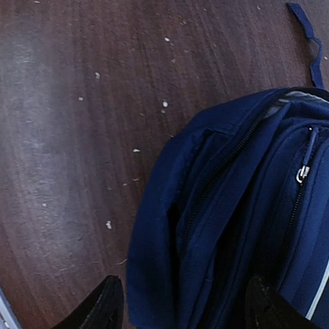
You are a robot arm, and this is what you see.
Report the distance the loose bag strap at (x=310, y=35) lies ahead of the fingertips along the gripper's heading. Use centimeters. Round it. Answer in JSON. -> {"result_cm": 22}
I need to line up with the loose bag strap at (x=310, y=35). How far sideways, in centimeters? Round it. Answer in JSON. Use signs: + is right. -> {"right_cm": 17}
